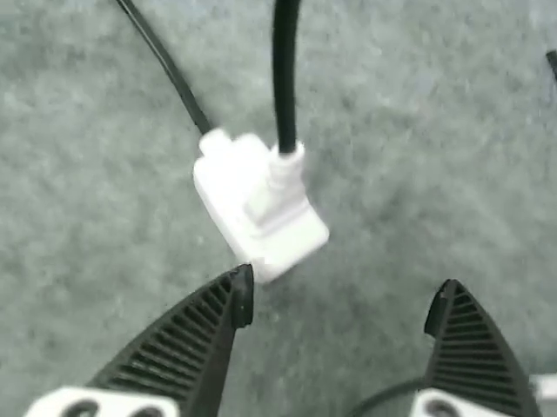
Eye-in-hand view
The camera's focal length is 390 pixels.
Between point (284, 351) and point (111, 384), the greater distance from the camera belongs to point (284, 351).
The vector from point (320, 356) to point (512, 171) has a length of 13cm.
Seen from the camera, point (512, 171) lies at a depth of 19cm.
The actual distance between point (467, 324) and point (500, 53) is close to 17cm.
